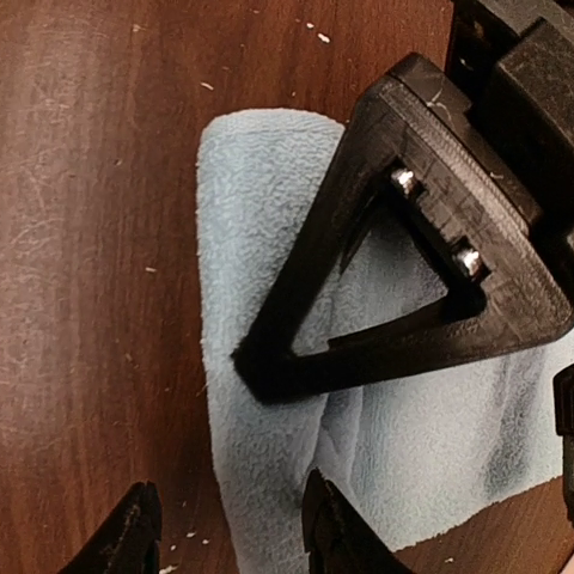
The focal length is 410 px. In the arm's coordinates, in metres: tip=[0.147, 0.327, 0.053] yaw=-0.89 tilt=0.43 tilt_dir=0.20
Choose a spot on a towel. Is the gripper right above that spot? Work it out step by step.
Towel: pixel (425, 449)
Where the gripper would land: (225, 480)
Offset right in the image ~ 0.083 m
Offset up in the image ~ -0.013 m, after correcting for the viewing angle (in raw pixels, the point is above the landing spot)
Image right, in the arm's axes = (cos(yaw), sin(yaw)) = (cos(-0.89), sin(-0.89)) = (0.629, -0.777)
Image up, in the arm's axes = (-sin(yaw), cos(yaw)) = (0.777, 0.629)
Move = offset right * image right + offset up * image up = 0.083 * (0.629, -0.777) + (-0.013) * (0.777, 0.629) = (0.042, -0.073) m
New position = tip + move = (0.147, 0.327) + (0.042, -0.073) = (0.189, 0.254) m
Length of the move = sqrt(0.042**2 + (-0.073)**2) = 0.084 m
Lined up (within 0.02 m)? 0.084 >= 0.02, so no
